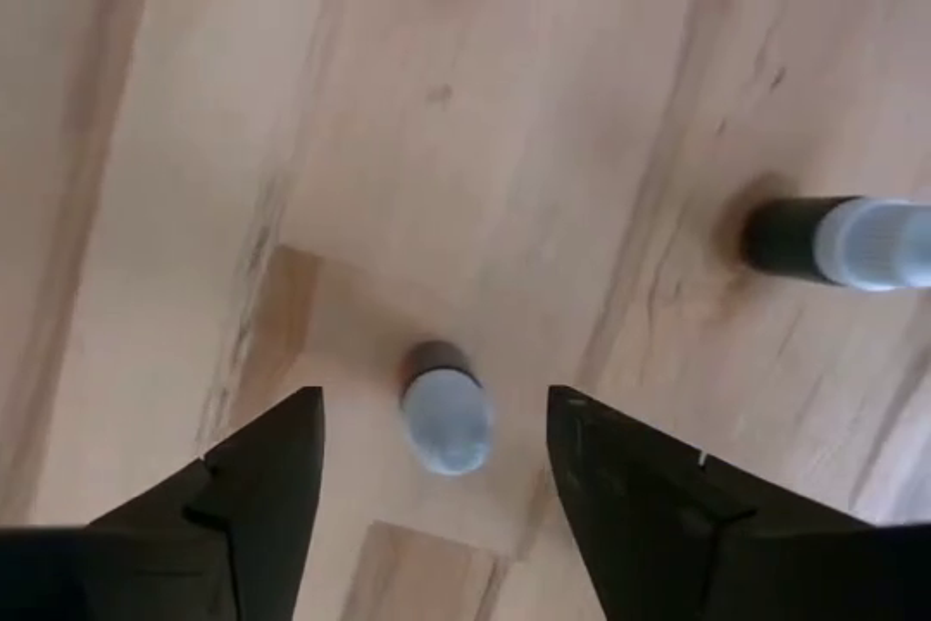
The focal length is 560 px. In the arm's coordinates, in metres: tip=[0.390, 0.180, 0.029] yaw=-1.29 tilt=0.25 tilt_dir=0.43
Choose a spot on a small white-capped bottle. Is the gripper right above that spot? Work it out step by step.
Small white-capped bottle: at (443, 414)
Spot straight below the gripper: (445, 407)
Error right in the image ≈ 0.000 m
Error up in the image ≈ -0.002 m
Image right, in the arm's axes = (cos(yaw), sin(yaw)) = (cos(-1.29), sin(-1.29)) = (0.277, -0.961)
Image up, in the arm's axes = (-sin(yaw), cos(yaw)) = (0.961, 0.277)
Move = error right * image right + error up * image up = 0.000 * (0.277, -0.961) + (-0.002) * (0.961, 0.277) = (-0.002, -0.001) m
New position = tip + move = (0.390, 0.180) + (-0.002, -0.001) = (0.388, 0.179) m
Length of the move = sqrt((-0.002)^2 + (-0.001)^2) = 0.002 m
Lined up (within 0.02 m)? 0.002 < 0.02, so yes
